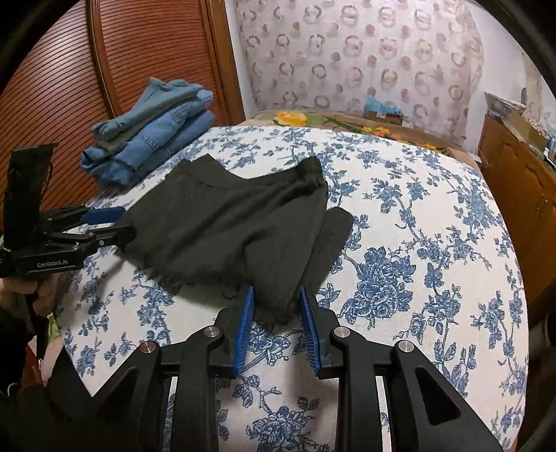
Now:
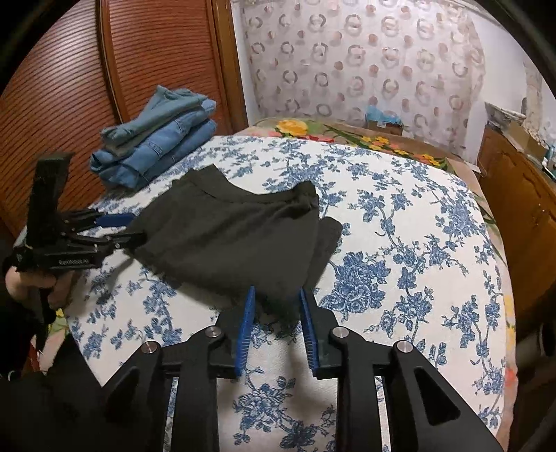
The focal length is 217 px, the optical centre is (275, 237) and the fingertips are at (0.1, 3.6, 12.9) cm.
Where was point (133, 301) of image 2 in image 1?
[126, 310]
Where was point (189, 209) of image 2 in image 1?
[183, 200]
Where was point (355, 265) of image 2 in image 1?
[378, 262]
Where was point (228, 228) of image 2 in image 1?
[227, 214]
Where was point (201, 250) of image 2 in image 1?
[197, 241]
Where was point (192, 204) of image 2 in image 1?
[187, 195]
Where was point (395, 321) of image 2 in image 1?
[425, 324]
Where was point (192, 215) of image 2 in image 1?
[187, 205]
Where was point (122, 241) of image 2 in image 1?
[107, 237]
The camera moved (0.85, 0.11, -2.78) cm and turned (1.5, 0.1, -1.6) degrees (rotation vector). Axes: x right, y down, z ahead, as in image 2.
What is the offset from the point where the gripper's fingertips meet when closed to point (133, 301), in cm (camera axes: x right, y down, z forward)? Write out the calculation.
In image 1: (126, 310)
Lens distortion: too large to triangulate
Depth by eye ~ 17.6 cm
Right of the camera ~ -14.2 cm
Down from the camera ~ 6.4 cm
Offset = (right, down, depth) - fingertips = (-14.2, 6.4, 17.6) - (0.1, 3.6, 12.9) = (-14.3, 2.8, 4.7) cm
Between the fingers? no
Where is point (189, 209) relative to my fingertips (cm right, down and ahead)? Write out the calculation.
In image 1: (183, 200)
Lens distortion: small
Without the rotation = (183, 200) rotated by (-1.5, -0.1, 1.6) degrees = (184, 203)
Shift in y = 203 - 209 = -6 px, too small to triangulate
Depth by eye ~ 22.8 cm
Right of the camera ~ -9.6 cm
Down from the camera ~ -3.1 cm
Offset = (right, down, depth) - fingertips = (-9.6, -3.1, 22.8) - (0.1, 3.6, 12.9) = (-9.7, -6.7, 9.9) cm
Between the fingers? no
